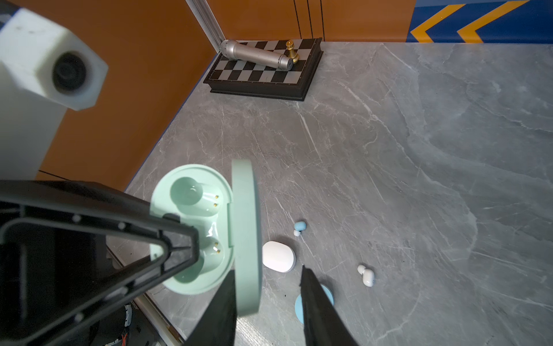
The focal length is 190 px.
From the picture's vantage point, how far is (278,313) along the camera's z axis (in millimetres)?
311

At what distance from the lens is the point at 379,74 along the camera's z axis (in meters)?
0.428

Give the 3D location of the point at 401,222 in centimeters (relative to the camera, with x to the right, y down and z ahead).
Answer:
(20.6, 7.8, 30.4)

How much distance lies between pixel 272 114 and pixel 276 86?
6.3 cm

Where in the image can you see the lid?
(244, 234)

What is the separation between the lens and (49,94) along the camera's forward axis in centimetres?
9.0

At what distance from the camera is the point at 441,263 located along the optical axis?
269 mm

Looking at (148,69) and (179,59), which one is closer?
(148,69)

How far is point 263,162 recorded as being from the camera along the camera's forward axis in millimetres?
438

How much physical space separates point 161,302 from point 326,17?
726 mm

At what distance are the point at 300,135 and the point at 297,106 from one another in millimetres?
80

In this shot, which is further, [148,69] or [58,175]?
[148,69]

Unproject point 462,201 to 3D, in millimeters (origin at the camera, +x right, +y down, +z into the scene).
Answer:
(287, 45, 289)

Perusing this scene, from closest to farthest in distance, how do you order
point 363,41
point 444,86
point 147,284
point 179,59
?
1. point 147,284
2. point 444,86
3. point 363,41
4. point 179,59

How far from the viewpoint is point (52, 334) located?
69 millimetres

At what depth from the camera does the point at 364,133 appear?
0.384m

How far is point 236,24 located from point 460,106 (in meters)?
0.660

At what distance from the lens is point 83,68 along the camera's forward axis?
0.339ft
